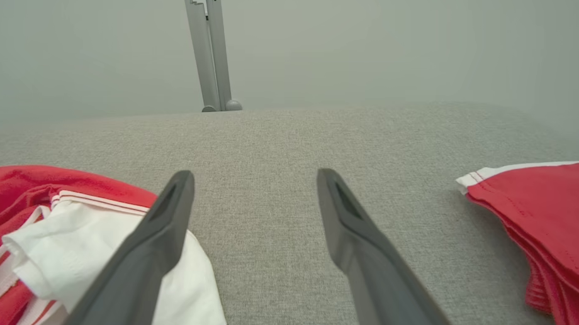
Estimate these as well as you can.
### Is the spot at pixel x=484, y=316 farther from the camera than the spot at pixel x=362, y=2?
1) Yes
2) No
2

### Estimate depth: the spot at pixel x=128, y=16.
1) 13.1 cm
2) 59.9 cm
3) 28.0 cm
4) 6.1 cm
2

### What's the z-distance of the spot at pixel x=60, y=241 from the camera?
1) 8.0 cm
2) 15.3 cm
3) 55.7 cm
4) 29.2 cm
2

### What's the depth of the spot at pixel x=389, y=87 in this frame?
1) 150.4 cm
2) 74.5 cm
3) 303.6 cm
2

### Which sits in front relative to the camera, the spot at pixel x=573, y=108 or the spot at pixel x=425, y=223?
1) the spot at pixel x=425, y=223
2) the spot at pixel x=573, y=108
1

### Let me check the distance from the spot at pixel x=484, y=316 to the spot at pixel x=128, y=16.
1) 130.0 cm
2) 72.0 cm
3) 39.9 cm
2

